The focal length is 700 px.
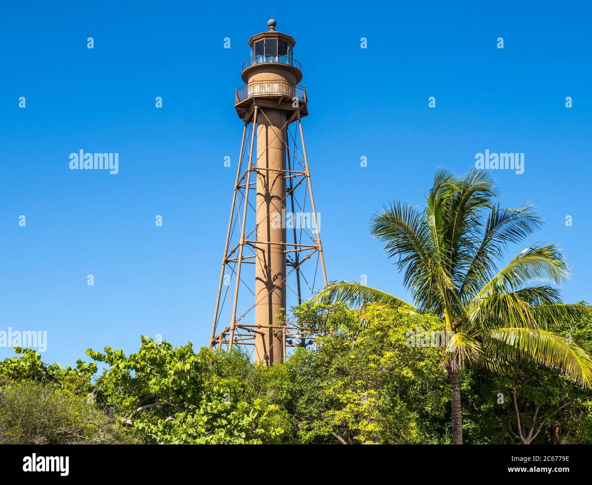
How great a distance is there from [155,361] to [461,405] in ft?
40.0

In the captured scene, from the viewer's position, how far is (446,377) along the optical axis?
22.4 metres

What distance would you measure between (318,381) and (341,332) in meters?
1.86

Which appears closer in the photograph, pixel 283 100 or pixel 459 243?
pixel 459 243

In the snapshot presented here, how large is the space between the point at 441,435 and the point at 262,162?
1668 cm

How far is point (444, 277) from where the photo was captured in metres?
21.5

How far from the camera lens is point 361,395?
21.3 metres

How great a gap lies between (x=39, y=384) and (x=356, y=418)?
9.65 meters

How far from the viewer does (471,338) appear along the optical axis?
21297 mm

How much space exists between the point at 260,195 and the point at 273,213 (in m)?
1.15

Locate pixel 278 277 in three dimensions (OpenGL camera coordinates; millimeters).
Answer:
(-869, -1749, -34531)

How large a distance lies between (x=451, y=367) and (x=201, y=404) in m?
7.54

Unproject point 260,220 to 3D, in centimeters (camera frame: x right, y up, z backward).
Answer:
(-179, 111, -3497)

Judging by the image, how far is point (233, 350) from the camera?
28.7 metres

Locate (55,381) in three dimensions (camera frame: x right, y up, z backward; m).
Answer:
(-7.89, -4.56, -22.84)

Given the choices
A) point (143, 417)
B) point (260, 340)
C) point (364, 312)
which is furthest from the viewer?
point (260, 340)

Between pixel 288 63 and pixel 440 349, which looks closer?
pixel 440 349

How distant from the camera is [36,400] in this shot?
17.5m

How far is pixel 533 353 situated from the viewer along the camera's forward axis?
20.1 meters

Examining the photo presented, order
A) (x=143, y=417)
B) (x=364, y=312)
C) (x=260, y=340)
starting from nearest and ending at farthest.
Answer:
(x=143, y=417)
(x=364, y=312)
(x=260, y=340)

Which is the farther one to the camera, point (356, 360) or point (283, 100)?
point (283, 100)

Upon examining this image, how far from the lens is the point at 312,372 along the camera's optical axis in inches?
971
